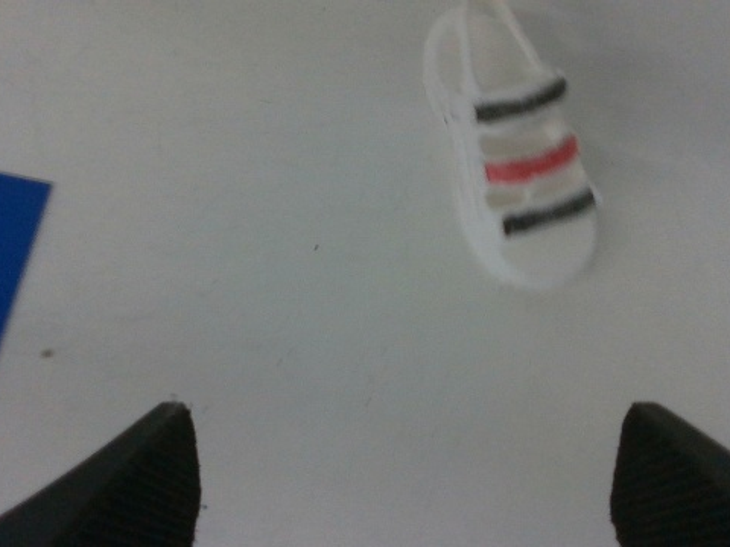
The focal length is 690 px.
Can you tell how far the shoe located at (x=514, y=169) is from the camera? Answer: Roughly 278 mm.
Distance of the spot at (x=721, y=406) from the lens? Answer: It's roughly 302 mm from the lens.
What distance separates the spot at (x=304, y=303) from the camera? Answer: I'd say 304 mm.
